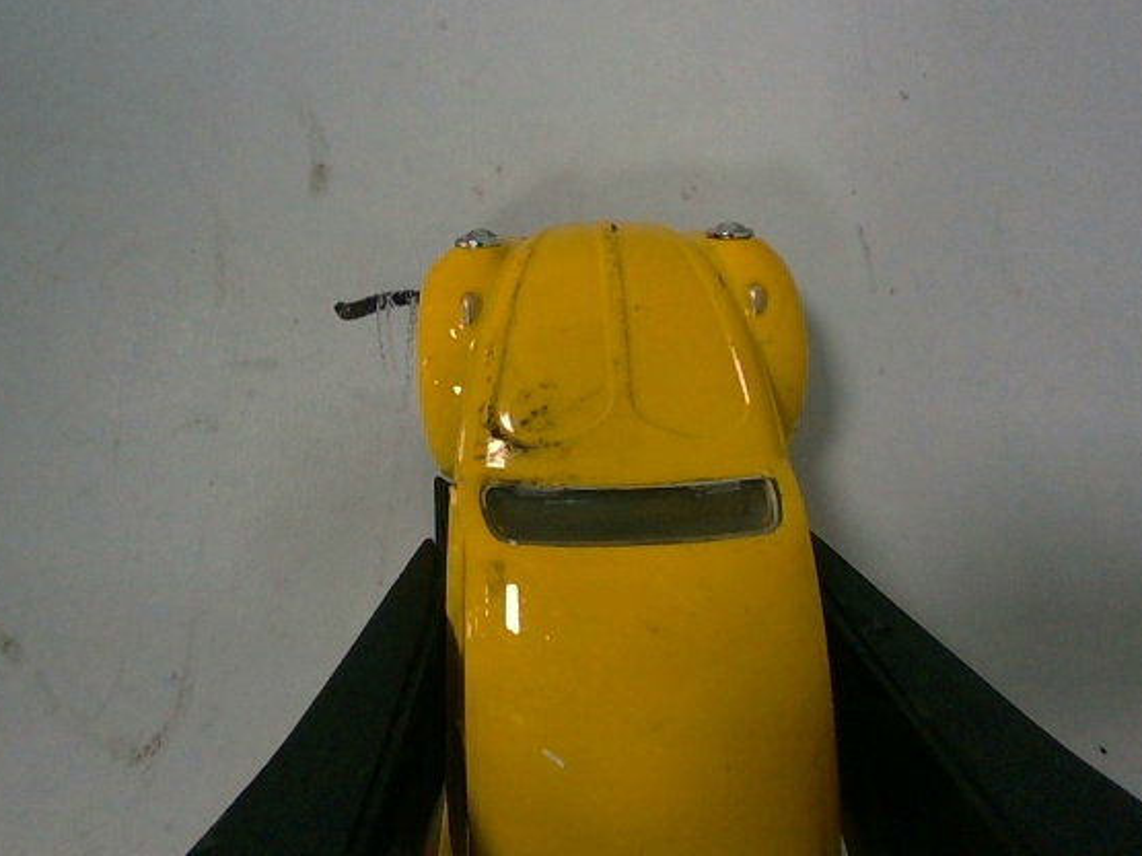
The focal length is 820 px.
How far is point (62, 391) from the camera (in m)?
0.117
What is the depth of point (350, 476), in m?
0.119
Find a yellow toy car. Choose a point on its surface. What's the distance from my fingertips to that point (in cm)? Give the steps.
Where the fingertips would meet: at (579, 556), depth ≈ 10.0 cm
Yellow toy car: at (612, 371), depth ≈ 9.1 cm
Forward = object depth − fingertip depth = 9.1 − 10.0 = -0.9 cm
Right of the fingertips ≈ 0.3 cm
Down from the fingertips ≈ -2.3 cm
Straight-line distance = √(forward² + right² + down²) = √((-0.9)² + 0.3² + (-2.3)²) = 2.5 cm
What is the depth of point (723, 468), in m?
0.088
